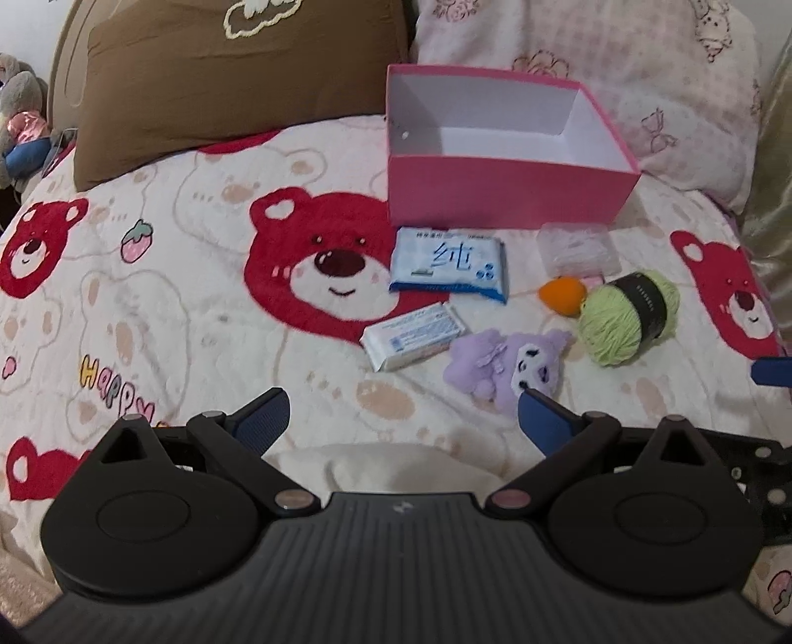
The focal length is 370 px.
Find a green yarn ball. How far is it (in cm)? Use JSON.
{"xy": [626, 317], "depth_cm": 29.5}
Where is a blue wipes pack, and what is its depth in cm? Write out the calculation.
Position in the image: (448, 264)
Edges: (391, 257), (506, 269)
Apparent span = √((506 − 391)² + (269 − 257)²) = 116 px
True span ≈ 12.2 cm
Depth = focal length × true span / apparent span = 370 × 12.2 / 116 = 38.9 cm
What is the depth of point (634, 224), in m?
0.437
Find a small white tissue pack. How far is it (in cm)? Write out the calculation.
Position in the image: (413, 337)
Edges: (366, 354), (460, 318)
Apparent span = √((460 − 366)² + (354 − 318)²) = 101 px
True span ≈ 9.5 cm
Depth = focal length × true span / apparent span = 370 × 9.5 / 101 = 34.8 cm
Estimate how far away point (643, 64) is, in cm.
38.3
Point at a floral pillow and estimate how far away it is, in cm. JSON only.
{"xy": [643, 74], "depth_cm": 39.5}
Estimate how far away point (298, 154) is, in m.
0.487
